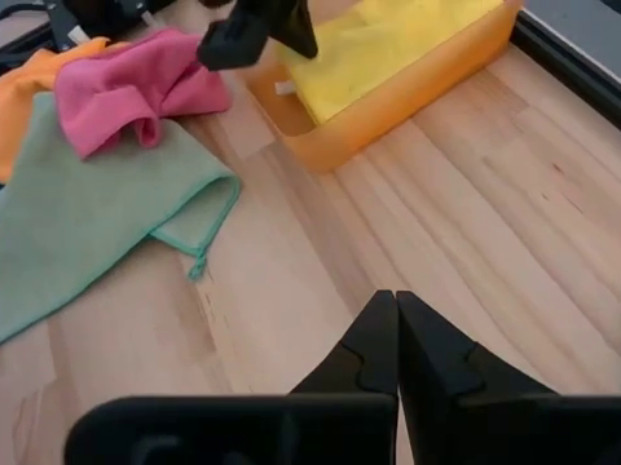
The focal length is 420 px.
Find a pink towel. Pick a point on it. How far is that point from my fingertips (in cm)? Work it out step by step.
Where the fingertips would meet: pixel (402, 307), depth ≈ 10.9 cm
Pink towel: pixel (144, 83), depth ≈ 41.5 cm
Ahead = object depth - fingertip depth = 41.5 - 10.9 = 30.6 cm
Right of the fingertips ≈ -22.6 cm
Down from the fingertips ≈ -17.0 cm
Distance = √(ahead² + right² + down²) = √(30.6² + (-22.6)² + (-17.0)²) = 41.7 cm
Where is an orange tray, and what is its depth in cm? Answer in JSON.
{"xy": [325, 144], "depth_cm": 37.4}
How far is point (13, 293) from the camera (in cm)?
40.1
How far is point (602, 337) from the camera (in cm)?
29.3
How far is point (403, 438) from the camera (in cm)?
29.0
